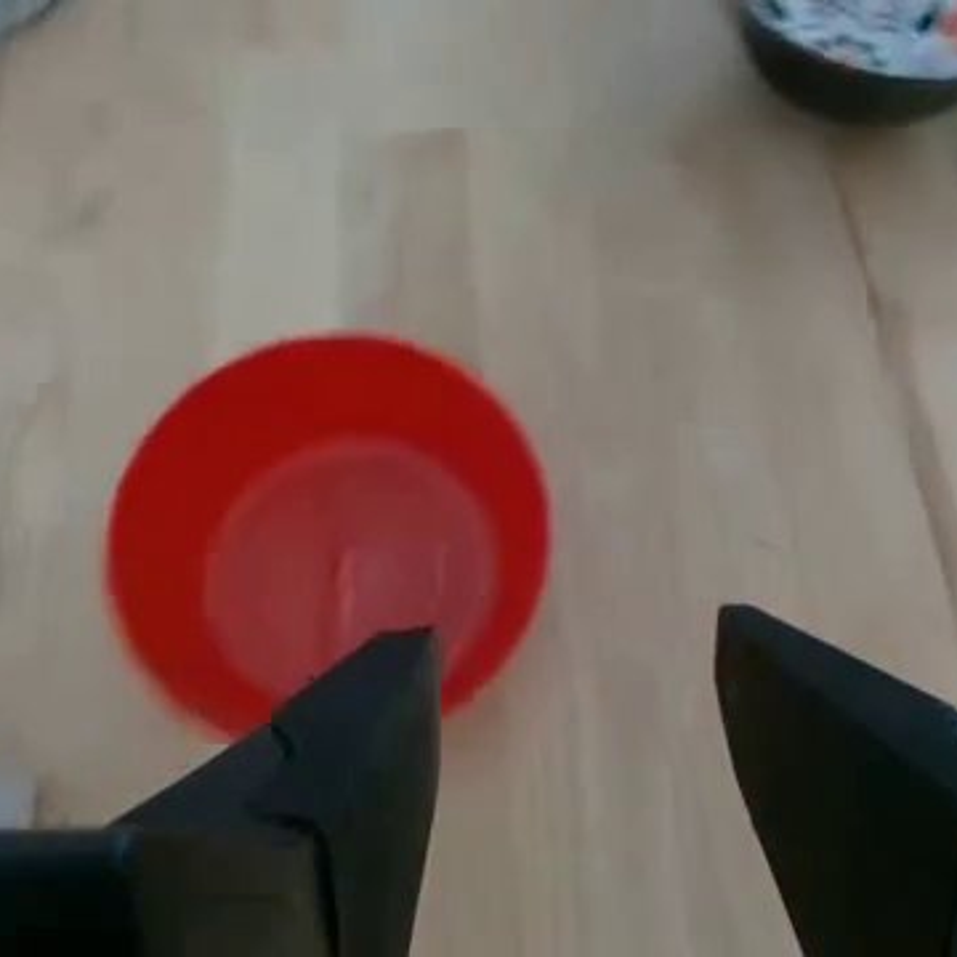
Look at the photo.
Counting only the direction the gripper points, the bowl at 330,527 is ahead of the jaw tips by 0.15 metres.
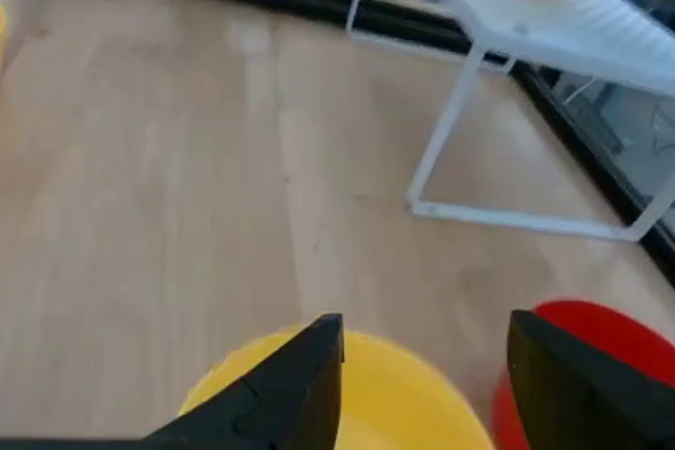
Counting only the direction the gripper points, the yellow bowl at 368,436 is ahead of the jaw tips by 0.09 metres.
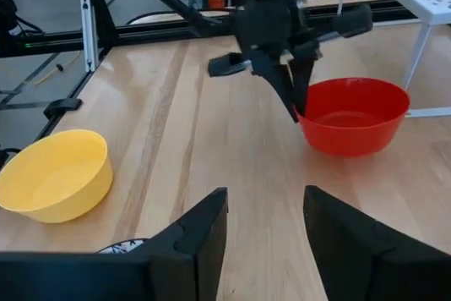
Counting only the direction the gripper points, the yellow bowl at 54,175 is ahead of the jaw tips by 0.22 metres.
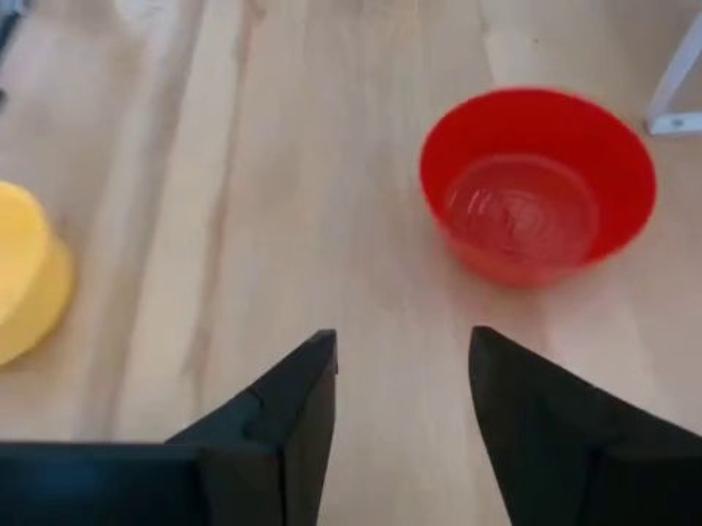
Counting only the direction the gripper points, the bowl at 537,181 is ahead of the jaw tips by 0.19 metres.
